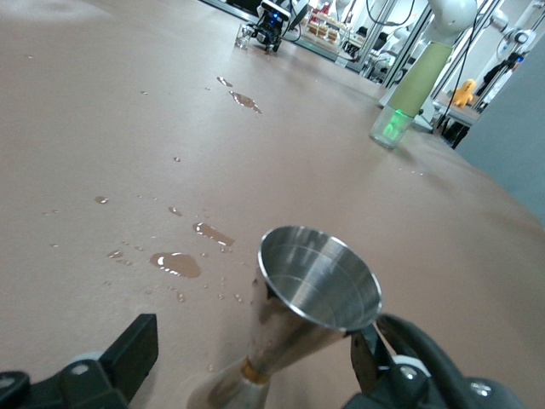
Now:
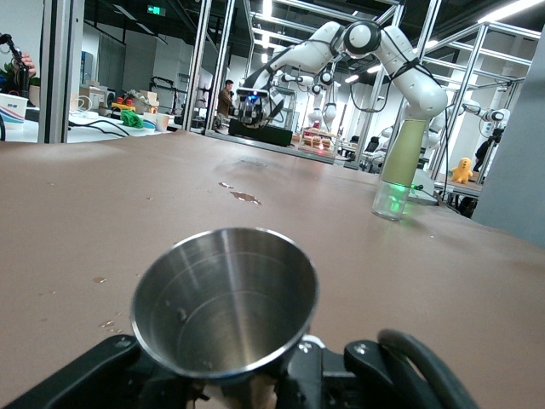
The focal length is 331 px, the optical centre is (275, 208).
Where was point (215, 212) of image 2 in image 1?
[213, 119]
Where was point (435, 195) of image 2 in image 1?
[432, 122]
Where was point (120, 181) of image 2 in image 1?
[109, 62]
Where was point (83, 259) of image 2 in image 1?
[81, 171]
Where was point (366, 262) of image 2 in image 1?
[357, 198]
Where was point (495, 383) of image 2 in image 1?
[445, 334]
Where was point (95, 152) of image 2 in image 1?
[74, 12]
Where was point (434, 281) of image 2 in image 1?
[415, 227]
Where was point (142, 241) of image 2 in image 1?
[140, 152]
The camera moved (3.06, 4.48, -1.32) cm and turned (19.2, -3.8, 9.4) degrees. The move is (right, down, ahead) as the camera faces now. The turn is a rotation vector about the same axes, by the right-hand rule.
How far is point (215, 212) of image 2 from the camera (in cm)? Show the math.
In image 1: (213, 119)
Lens distortion: small
With the camera's turn undone = (213, 119) rotated by (-19.2, 3.8, -9.4) degrees = (233, 241)
Disparity in y = 241 - 212 = 29 px
Pixels from centre = 241 - 208 = 33 px
Depth = (focal length * move down - pixels from centre * move ahead) / disparity = (331 * 4.48 - 33 * (-1.32)) / 29 = (1482.88 - (-43.56)) / 29 = 1526.44 / 29 = 52.6 cm
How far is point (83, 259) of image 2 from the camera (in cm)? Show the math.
In image 1: (81, 171)
Lens distortion: small
With the camera's turn undone = (81, 171) rotated by (-19.2, 3.8, -9.4) degrees = (109, 313)
Disparity in y = 313 - 259 = 54 px
Pixels from centre = 313 - 208 = 105 px
Depth = (focal length * move down - pixels from centre * move ahead) / disparity = (331 * 4.48 - 105 * (-1.32)) / 54 = (1482.88 - (-138.6)) / 54 = 1621.48 / 54 = 30.0 cm
